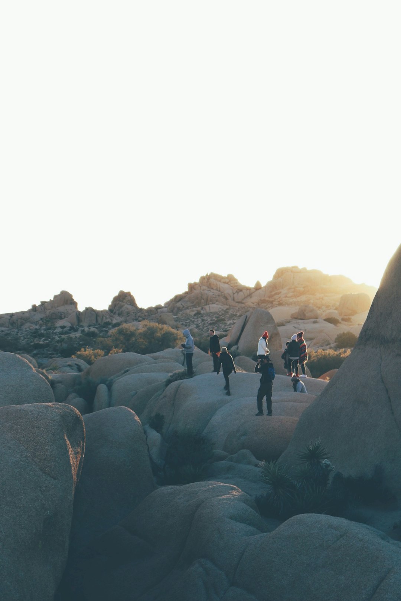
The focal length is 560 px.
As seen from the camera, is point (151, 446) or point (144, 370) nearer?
point (151, 446)

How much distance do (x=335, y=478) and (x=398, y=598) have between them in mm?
5571

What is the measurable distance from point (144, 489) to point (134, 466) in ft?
1.75

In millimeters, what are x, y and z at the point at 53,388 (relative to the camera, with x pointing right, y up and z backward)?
(-7780, -4692, -29797)

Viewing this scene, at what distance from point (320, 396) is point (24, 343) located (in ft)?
183

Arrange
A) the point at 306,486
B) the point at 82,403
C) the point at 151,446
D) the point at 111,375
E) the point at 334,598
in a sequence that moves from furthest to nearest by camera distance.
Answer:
the point at 111,375 > the point at 82,403 > the point at 151,446 > the point at 306,486 > the point at 334,598

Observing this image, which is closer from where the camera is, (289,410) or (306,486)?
(306,486)

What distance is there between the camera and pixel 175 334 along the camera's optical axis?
4844 centimetres

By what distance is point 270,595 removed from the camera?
23.8 ft

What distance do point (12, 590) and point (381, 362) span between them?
28.2 ft

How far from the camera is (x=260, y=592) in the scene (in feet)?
24.2

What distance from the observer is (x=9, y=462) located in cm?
849

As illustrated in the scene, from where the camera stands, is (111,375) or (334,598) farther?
(111,375)

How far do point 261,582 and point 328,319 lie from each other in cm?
6177

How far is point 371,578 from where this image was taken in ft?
21.8

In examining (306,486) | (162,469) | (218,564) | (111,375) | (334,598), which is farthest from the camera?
(111,375)

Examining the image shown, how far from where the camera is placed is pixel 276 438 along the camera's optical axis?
16.0 m

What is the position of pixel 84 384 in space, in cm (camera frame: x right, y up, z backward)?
(-603, -436, -2914)

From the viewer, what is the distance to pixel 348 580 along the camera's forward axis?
6785mm

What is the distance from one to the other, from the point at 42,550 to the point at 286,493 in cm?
502

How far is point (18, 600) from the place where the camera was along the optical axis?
7.52 meters

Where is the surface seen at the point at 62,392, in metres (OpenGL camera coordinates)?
(-7.35, -4.91, -30.06)

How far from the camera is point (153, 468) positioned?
1573cm
